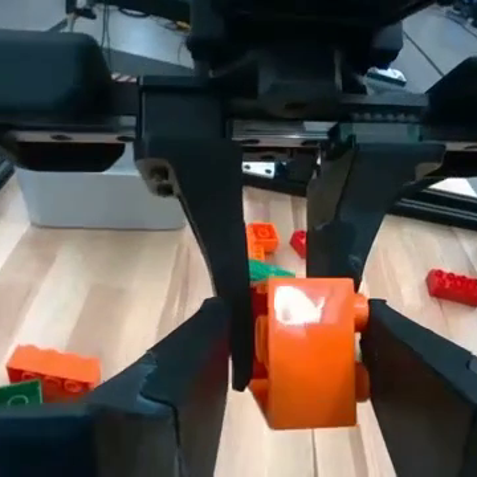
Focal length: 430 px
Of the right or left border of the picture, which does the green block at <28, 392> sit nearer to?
left
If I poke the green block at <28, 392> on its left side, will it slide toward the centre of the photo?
yes
